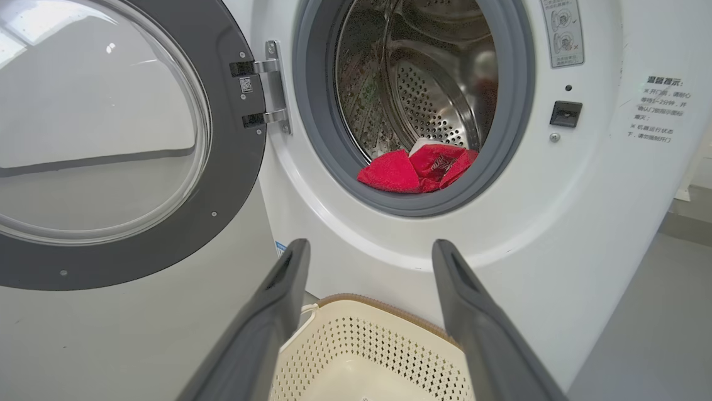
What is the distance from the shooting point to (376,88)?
774 millimetres

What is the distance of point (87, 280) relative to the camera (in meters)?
0.42

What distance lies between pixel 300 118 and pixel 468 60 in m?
0.39

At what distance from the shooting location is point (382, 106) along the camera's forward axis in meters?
0.80

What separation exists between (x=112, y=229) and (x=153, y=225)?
0.158 ft

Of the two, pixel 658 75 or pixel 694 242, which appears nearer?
pixel 658 75

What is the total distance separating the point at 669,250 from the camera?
79.2 centimetres

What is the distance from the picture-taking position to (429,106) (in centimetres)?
75.4

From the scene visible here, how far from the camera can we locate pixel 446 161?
45.7 centimetres

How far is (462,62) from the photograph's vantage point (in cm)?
66.2

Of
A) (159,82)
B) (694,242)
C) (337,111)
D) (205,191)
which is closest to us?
(159,82)

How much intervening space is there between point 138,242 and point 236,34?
0.33 metres

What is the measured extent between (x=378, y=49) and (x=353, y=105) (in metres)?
0.16

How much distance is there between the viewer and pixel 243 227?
102.0 cm

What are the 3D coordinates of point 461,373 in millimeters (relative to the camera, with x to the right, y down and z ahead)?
(157, 258, 436)

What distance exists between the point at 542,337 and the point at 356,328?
0.31 metres

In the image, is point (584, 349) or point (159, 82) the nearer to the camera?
point (584, 349)

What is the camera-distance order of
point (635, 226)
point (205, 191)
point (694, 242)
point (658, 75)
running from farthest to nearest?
point (694, 242) > point (205, 191) > point (635, 226) > point (658, 75)

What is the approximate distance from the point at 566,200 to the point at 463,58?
1.548ft

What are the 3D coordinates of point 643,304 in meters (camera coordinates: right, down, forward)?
(0.640, 0.231, 0.640)

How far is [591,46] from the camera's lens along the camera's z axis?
0.25m

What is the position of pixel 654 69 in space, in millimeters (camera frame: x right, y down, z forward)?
(215, -95, 216)

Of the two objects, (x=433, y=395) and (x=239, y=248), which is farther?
(x=239, y=248)
